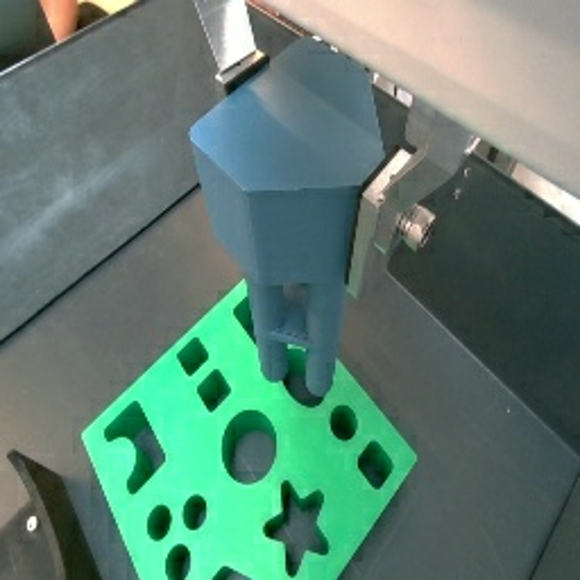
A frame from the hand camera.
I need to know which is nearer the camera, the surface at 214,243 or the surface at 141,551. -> Out of the surface at 214,243 and the surface at 141,551, closest to the camera is the surface at 141,551.
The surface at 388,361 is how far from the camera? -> In camera coordinates, the surface at 388,361 has a depth of 410 millimeters.
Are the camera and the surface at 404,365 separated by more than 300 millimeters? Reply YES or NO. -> YES
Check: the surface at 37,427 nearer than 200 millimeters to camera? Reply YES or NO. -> NO
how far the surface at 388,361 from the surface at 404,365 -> Taking depth into account, the surface at 388,361 and the surface at 404,365 are 18 millimeters apart.
